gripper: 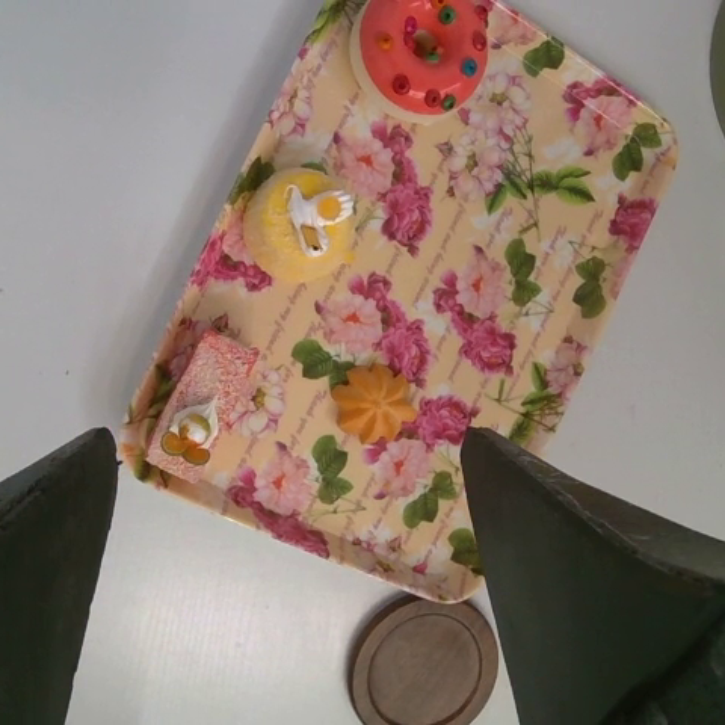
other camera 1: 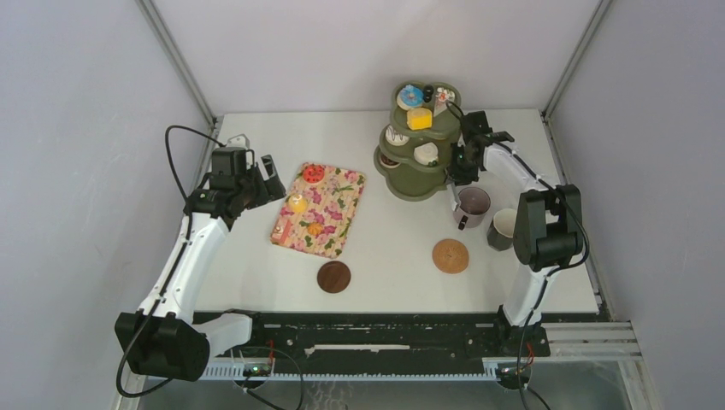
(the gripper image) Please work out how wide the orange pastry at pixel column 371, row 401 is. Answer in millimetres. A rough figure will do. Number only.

39

